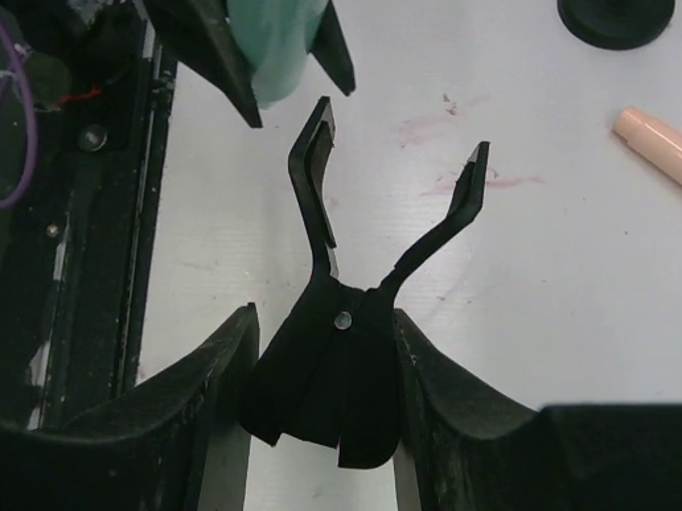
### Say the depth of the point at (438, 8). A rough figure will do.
about 539mm

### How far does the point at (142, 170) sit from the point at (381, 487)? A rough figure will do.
about 370mm

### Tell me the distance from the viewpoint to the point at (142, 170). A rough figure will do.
about 518mm

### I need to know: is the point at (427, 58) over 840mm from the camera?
nope

